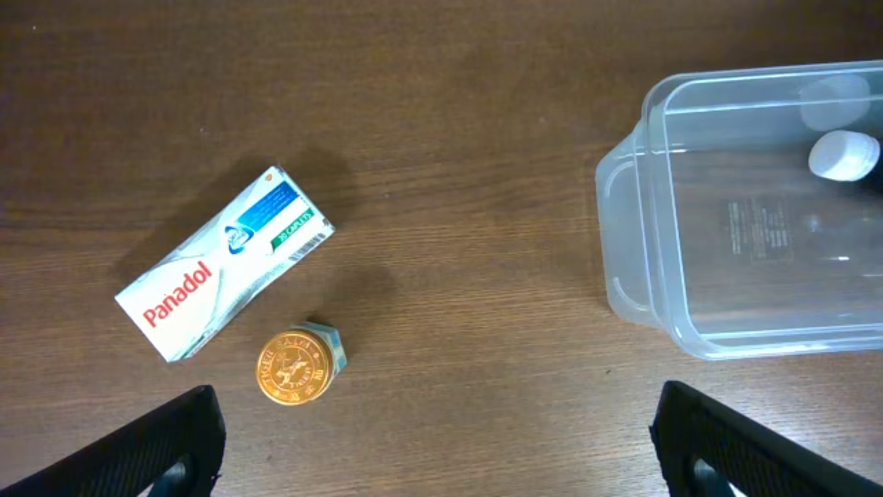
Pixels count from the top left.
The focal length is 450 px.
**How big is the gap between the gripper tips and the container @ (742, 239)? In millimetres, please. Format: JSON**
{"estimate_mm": 296}

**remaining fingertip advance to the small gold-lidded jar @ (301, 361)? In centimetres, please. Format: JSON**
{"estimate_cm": 11.4}

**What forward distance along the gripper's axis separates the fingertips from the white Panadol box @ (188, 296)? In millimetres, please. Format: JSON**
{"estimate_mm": 145}

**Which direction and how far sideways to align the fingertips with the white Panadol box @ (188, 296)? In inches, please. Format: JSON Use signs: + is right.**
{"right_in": -5.7}

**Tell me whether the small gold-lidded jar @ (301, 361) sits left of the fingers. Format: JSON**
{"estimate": true}

